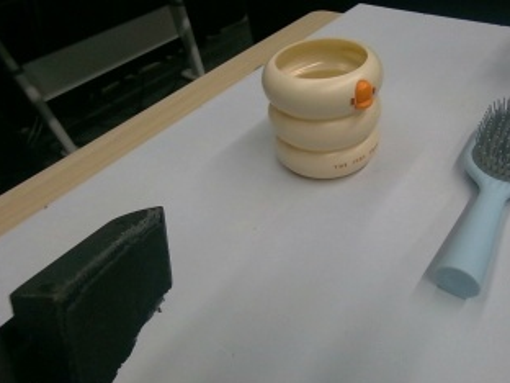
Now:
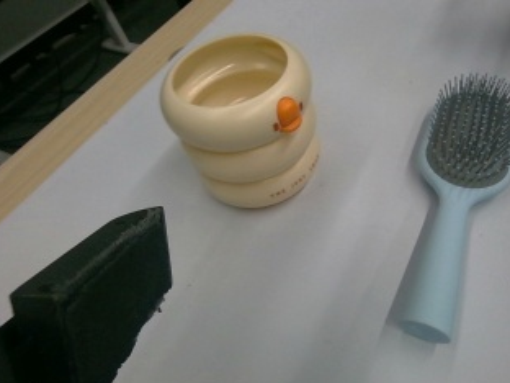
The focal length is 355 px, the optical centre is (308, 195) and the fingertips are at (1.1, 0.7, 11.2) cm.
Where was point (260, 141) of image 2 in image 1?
[337, 113]
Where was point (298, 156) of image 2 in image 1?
[362, 137]
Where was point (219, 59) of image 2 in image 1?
[310, 57]
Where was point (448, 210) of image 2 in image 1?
[486, 198]
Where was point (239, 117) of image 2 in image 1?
[324, 89]
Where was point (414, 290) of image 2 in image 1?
[451, 246]
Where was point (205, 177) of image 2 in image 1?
[281, 144]
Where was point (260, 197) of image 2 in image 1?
[325, 167]
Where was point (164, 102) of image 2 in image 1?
[265, 75]
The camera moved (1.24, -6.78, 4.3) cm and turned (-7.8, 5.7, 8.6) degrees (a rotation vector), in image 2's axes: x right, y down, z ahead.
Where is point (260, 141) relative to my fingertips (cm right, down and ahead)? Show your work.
In image 1: (337, 113)
Lens distortion: small
Corrected for the turn = (337, 113) rotated by (7.8, -5.7, -8.6) degrees = (285, 59)
Parallax in y = 59 − 141 = -82 px
Pixels from centre = 59 − 195 = -136 px
Depth = (focal length × move down − pixels from centre × move ahead) ÷ parallax = (355 × (-6.78) − (-136) × 4.3) ÷ (-82) = (-2406.9 − (-584.8)) ÷ (-82) = -1822.1 ÷ (-82) = 22.2 cm
Right of the camera = (x − centre x) × depth ÷ focal length = (260 − 308) × 22.2 ÷ 355 = -3.0 cm
Down from the camera = (y − centre y) × depth ÷ focal length = (141 − 195) × 22.2 ÷ 355 = -3.4 cm
Offset = (right, down, depth) − fingertips = (-3.0, -3.4, 22.2) − (1.1, 0.7, 11.2) = (-4.1, -4.1, 11.0) cm
Would closing now pinch that exact spot? no
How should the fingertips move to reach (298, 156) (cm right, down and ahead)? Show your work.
In image 1: (362, 137)
Lens distortion: small
Corrected for the turn = (362, 137) rotated by (7.8, -5.7, -8.6) degrees = (314, 82)
Parallax in y = 82 − 156 = -74 px
Pixels from centre = 82 − 195 = -113 px
Depth = (focal length × move down − pixels from centre × move ahead) ÷ parallax = (355 × (-6.78) − (-113) × 4.3) ÷ (-74) = (-2406.9 − (-485.9)) ÷ (-74) = -1921 ÷ (-74) = 26.0 cm
Right of the camera = (x − centre x) × depth ÷ focal length = (298 − 308) × 26.0 ÷ 355 = -0.7 cm
Down from the camera = (y − centre y) × depth ÷ focal length = (156 − 195) × 26.0 ÷ 355 = -2.9 cm
Offset = (right, down, depth) − fingertips = (-0.7, -2.9, 26.0) − (1.1, 0.7, 11.2) = (-1.8, -3.6, 14.8) cm
Would closing now pinch that exact spot? no
